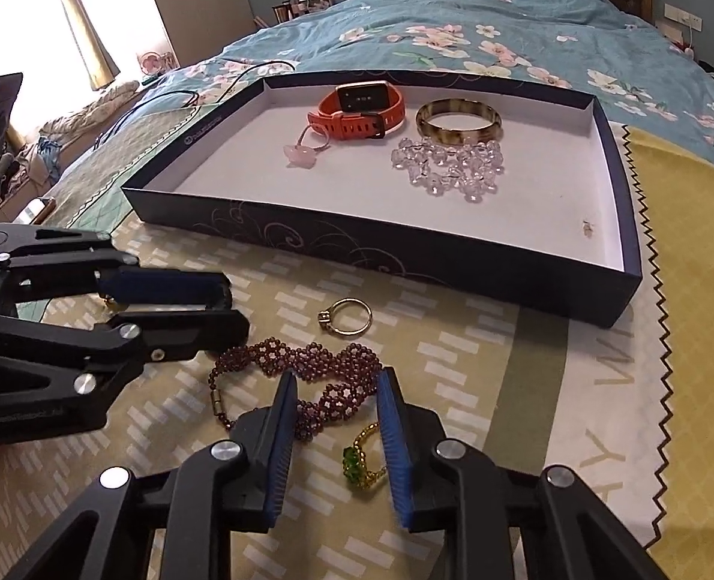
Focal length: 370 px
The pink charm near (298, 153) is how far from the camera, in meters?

0.238

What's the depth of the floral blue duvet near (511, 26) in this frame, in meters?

0.710

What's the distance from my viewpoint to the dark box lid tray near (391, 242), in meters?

0.149

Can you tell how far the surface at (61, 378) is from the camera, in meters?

0.080

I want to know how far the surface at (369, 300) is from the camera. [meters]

0.160

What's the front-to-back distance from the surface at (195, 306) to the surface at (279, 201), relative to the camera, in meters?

0.054

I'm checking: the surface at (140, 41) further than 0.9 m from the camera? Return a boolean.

True

